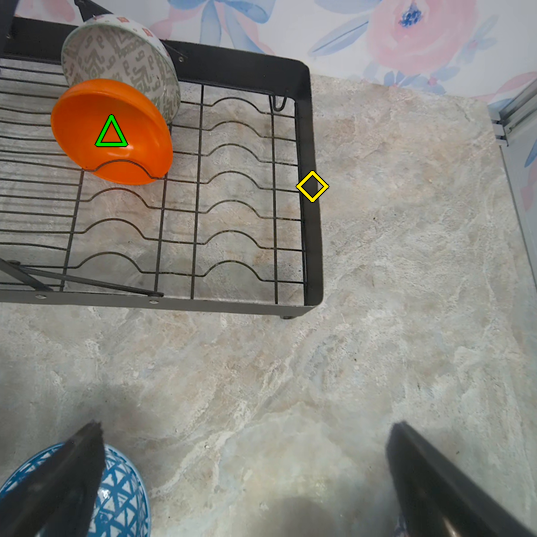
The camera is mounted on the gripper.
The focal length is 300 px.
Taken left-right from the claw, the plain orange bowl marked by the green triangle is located 137 millimetres to the left.
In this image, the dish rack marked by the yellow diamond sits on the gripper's right.
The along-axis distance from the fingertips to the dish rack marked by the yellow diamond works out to 270 millimetres.
